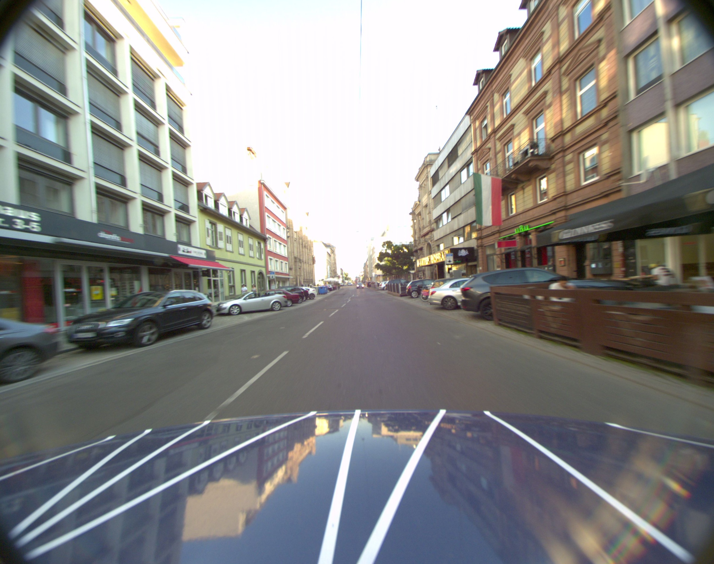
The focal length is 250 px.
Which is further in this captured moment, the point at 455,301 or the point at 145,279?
the point at 145,279

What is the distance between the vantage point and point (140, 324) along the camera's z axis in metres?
7.36

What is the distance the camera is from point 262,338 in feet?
27.7

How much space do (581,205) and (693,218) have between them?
11992 mm

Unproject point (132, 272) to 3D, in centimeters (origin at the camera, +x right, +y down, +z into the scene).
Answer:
(-1421, -79, 1573)

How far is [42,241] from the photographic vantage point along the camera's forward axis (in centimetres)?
863

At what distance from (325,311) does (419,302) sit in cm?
673

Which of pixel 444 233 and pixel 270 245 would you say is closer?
pixel 444 233

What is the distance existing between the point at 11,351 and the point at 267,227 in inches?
1241

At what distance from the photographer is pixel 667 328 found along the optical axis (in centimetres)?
325

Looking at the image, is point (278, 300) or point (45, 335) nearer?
point (45, 335)

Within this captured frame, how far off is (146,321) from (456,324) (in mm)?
10140

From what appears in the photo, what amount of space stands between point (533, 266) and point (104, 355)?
67.5 feet

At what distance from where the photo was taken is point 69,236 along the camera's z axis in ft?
31.1

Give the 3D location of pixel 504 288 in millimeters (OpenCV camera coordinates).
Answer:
(4678, 128, 8041)

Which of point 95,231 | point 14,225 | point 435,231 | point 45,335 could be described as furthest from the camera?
point 435,231

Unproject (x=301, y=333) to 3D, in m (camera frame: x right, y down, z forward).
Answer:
(-1.99, 1.70, 8.76)

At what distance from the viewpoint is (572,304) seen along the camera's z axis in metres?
4.66

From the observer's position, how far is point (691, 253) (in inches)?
396

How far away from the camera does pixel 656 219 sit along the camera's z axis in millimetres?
3270

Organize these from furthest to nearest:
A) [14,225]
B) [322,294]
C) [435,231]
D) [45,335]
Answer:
1. [322,294]
2. [435,231]
3. [14,225]
4. [45,335]

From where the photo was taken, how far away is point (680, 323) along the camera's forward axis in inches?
123

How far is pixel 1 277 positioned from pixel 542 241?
17211 millimetres
